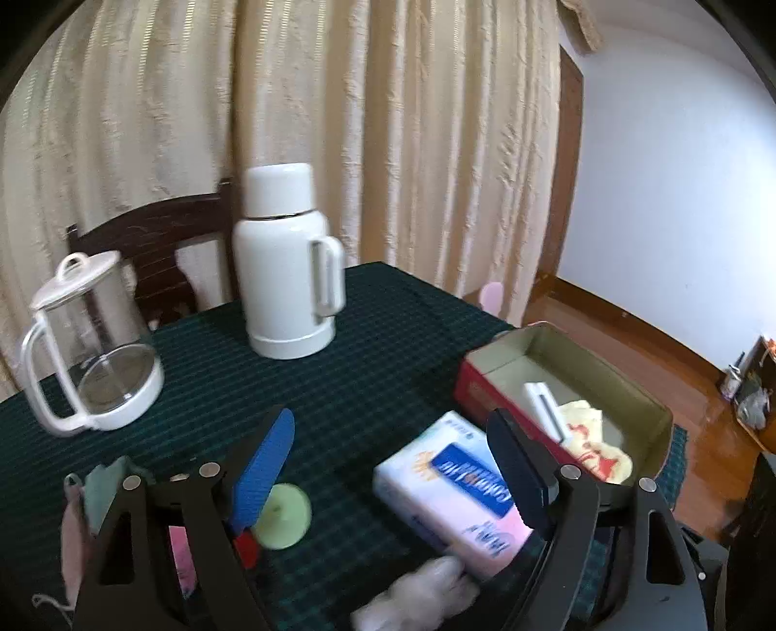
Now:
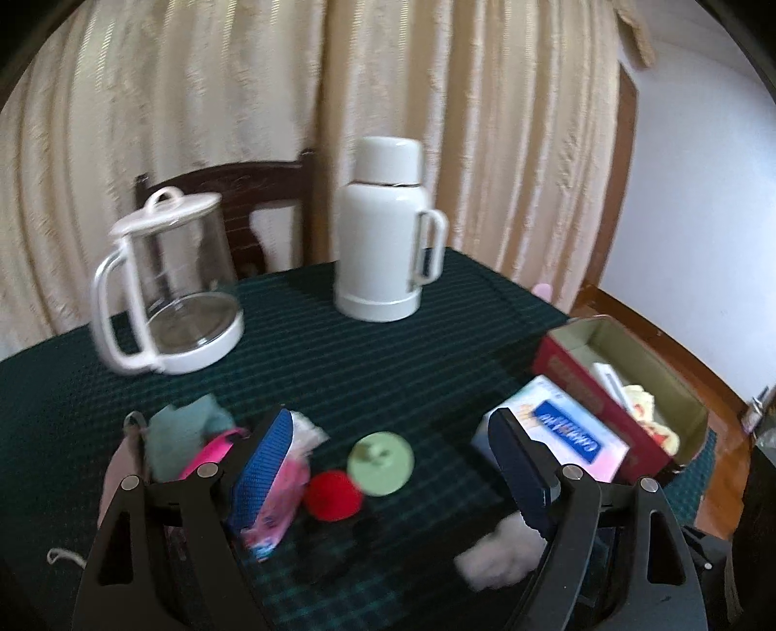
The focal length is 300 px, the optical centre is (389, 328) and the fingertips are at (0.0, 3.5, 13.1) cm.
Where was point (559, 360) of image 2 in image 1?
[479, 387]
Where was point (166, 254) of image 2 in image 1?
[84, 316]
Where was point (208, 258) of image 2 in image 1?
[121, 314]
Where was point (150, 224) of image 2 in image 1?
[59, 296]
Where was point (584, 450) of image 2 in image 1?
[496, 502]
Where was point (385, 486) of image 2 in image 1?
[283, 539]
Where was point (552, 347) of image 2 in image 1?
[471, 372]
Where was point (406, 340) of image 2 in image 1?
[317, 376]
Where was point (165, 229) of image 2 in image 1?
[74, 297]
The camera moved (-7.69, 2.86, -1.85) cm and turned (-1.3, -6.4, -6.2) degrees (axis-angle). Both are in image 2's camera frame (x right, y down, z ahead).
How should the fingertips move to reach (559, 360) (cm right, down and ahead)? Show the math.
In image 1: (479, 387)
Lens distortion: too large to triangulate
Depth by eye ≈ 30.4 cm
Right of the camera ≈ 19.6 cm
Down from the camera ≈ 3.6 cm
From the fingertips = (right, down, depth) − fingertips = (19.6, 3.6, 30.4) − (0.0, 3.5, 13.1) = (19.6, 0.1, 17.3) cm
Would the fingertips close on that exact spot? no
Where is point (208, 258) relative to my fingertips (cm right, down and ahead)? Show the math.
In image 1: (121, 314)
Lens distortion: too large to triangulate
Depth by eye ≈ 27.7 cm
Right of the camera ≈ -19.7 cm
Down from the camera ≈ -7.7 cm
From the fingertips = (right, down, depth) − fingertips = (-19.7, -7.7, 27.7) − (0.0, 3.5, 13.1) = (-19.7, -11.2, 14.6) cm
Would the fingertips close on that exact spot? no
